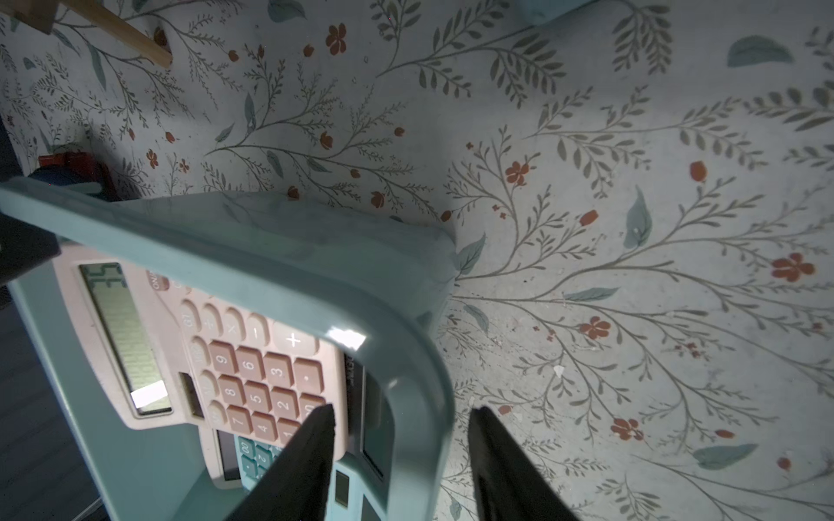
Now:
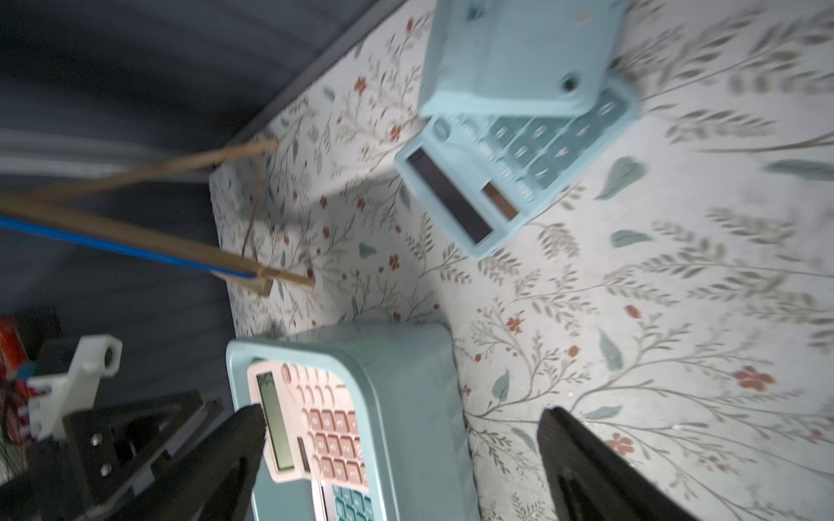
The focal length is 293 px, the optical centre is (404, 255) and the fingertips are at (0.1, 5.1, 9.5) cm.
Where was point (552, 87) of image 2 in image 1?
out of view
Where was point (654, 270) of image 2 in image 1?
[764, 112]
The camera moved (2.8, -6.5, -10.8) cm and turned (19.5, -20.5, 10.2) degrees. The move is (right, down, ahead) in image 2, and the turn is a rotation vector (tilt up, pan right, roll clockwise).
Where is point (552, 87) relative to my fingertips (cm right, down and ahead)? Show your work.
Match in image 1: out of view, so can't triangulate
Estimated depth ≈ 19.3 cm
Right of the camera ≈ 9.8 cm
Down from the camera ≈ -10.3 cm
From the fingertips = (right, down, depth) − fingertips = (9.8, -10.3, 19.3) − (0.1, 5.1, 9.5) = (9.7, -15.4, 9.8) cm
Would the fingertips close on that exact spot? no
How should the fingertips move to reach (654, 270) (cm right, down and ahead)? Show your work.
Match in image 1: (764, 112)
Lens distortion: small
Without the rotation = (764, 112) rotated by (-19.5, 20.5, -10.2) degrees = (1037, 63)
Parallax in x = 1037 − 654 = 383 px
Pixels from centre = 1037 − 404 = 633 px
Depth = (focal length × move right − pixels from centre × move ahead) ÷ parallax = (293 × 2.8 − 633 × (-10.8)) ÷ 383 = (820.4 − (-6836.4)) ÷ 383 = 7656.8 ÷ 383 = 20.0 cm
Right of the camera = (x − centre x) × depth ÷ focal length = (654 − 404) × 20.0 ÷ 293 = 17.1 cm
Down from the camera = (y − centre y) × depth ÷ focal length = (270 − 255) × 20.0 ÷ 293 = 1.0 cm
From the fingertips = (right, down, depth) − fingertips = (17.1, 1.0, 20.0) − (0.1, 5.1, 9.5) = (17.0, -4.1, 10.5) cm
Would the fingertips close on that exact spot? no
